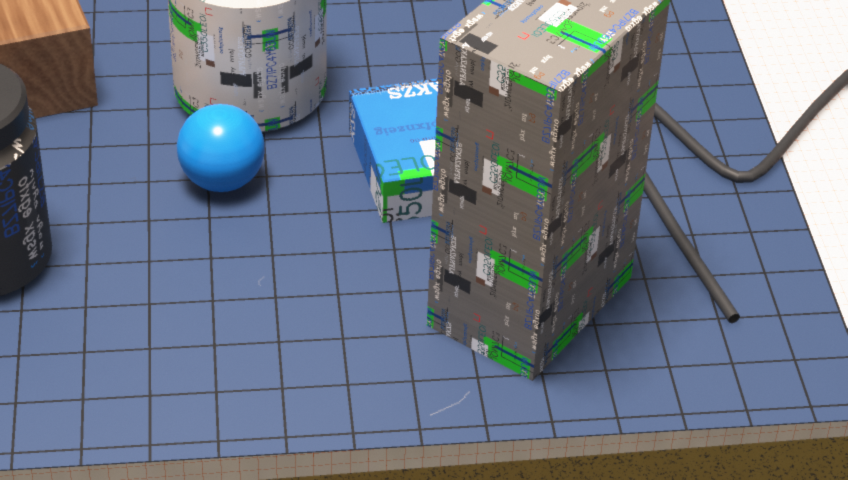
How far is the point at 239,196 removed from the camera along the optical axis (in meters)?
0.964

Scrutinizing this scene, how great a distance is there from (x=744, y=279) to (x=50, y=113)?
361 millimetres

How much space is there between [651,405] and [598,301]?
6.1 cm

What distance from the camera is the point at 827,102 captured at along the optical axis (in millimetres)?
1030

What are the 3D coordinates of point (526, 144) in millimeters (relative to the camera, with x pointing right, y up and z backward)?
(42, 39, -794)

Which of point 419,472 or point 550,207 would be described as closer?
point 550,207

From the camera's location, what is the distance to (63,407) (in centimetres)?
85.6

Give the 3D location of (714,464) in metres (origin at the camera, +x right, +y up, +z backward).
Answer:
(0.265, -0.205, -1.787)

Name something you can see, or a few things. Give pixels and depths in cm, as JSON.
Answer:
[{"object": "ball", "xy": [220, 147], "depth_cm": 93.6}]

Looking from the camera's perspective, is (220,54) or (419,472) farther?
(419,472)

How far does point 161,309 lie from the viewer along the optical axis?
35.55 inches

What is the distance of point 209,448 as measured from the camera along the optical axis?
0.841m

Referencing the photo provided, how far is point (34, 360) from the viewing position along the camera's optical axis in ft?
2.874

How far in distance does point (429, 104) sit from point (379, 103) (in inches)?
0.98

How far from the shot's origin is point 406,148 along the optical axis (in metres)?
0.952

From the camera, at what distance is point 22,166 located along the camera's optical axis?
864 millimetres

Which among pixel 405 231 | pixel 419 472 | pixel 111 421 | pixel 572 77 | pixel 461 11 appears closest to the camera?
pixel 572 77

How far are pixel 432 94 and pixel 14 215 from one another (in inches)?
8.90
